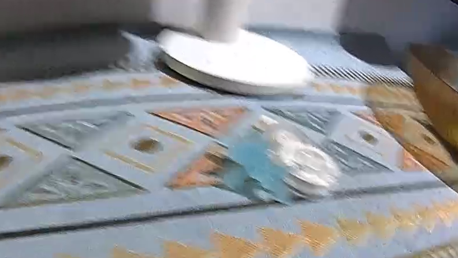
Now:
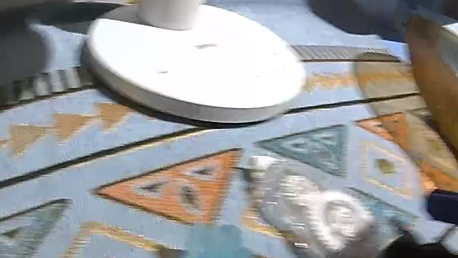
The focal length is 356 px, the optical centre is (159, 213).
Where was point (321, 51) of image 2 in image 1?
[337, 70]
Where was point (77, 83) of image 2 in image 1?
[153, 69]
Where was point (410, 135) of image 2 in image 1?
[403, 128]
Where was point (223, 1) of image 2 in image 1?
[266, 33]
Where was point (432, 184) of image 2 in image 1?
[413, 157]
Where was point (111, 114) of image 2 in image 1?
[168, 82]
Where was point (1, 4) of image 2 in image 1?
[103, 16]
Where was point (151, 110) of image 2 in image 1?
[195, 84]
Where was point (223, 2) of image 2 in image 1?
[265, 33]
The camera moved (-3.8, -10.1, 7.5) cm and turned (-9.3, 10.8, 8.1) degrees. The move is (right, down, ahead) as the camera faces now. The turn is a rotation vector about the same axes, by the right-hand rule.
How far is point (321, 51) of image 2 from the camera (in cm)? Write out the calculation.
Match in image 1: (337, 70)
Lens distortion: too large to triangulate
Depth by eye ≈ 29.5 cm
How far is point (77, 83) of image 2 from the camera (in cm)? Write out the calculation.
Match in image 1: (153, 69)
Lens distortion: too large to triangulate
Depth by eye ≈ 21.1 cm
